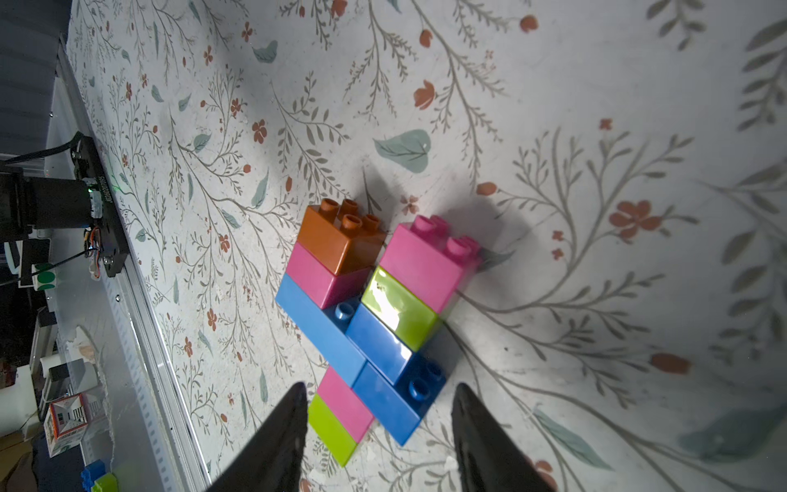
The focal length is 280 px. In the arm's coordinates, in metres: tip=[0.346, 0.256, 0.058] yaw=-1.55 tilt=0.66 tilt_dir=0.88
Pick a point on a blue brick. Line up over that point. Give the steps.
Blue brick: at (324, 329)
Spot straight below the gripper: (411, 368)
Gap right in the image ≈ -0.048 m
Gap up in the image ≈ 0.006 m
Image right, in the arm's axes = (cos(yaw), sin(yaw)) = (cos(-1.55), sin(-1.55)) = (0.021, -1.000)
Image up, in the arm's axes = (-sin(yaw), cos(yaw)) = (1.000, 0.021)
Move = gap right × image right + gap up × image up = -0.048 × (0.021, -1.000) + 0.006 × (1.000, 0.021) = (0.005, 0.048) m
Target = tip + move = (0.346, 0.256) + (0.005, 0.048) = (0.351, 0.304) m
Distance to move = √(0.005² + 0.048²) = 0.048 m
Lined up to begin with (within 0.02 m)? 0.048 ≥ 0.02, so no
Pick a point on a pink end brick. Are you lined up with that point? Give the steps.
Pink end brick: at (433, 262)
Spot straight below the gripper: (411, 368)
Gap right in the image ≈ 0.010 m
Gap up in the image ≈ 0.042 m
Image right, in the arm's axes = (cos(yaw), sin(yaw)) = (cos(-1.55), sin(-1.55)) = (0.021, -1.000)
Image up, in the arm's axes = (-sin(yaw), cos(yaw)) = (1.000, 0.021)
Move = gap right × image right + gap up × image up = 0.010 × (0.021, -1.000) + 0.042 × (1.000, 0.021) = (0.042, -0.009) m
Target = tip + move = (0.346, 0.256) + (0.042, -0.009) = (0.388, 0.247) m
Distance to move = √(0.042² + (-0.009)²) = 0.043 m
Lined up (within 0.02 m)? 0.043 ≥ 0.02, so no
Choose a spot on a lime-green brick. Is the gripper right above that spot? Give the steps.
Lime-green brick: at (397, 308)
Spot straight below the gripper: (411, 368)
Gap right in the image ≈ -0.007 m
Gap up in the image ≈ 0.022 m
Image right, in the arm's axes = (cos(yaw), sin(yaw)) = (cos(-1.55), sin(-1.55)) = (0.021, -1.000)
Image up, in the arm's axes = (-sin(yaw), cos(yaw)) = (1.000, 0.021)
Move = gap right × image right + gap up × image up = -0.007 × (0.021, -1.000) + 0.022 × (1.000, 0.021) = (0.022, 0.007) m
Target = tip + move = (0.346, 0.256) + (0.022, 0.007) = (0.368, 0.263) m
Distance to move = √(0.022² + 0.007²) = 0.023 m
Lined up (within 0.02 m)? 0.023 ≥ 0.02, so no
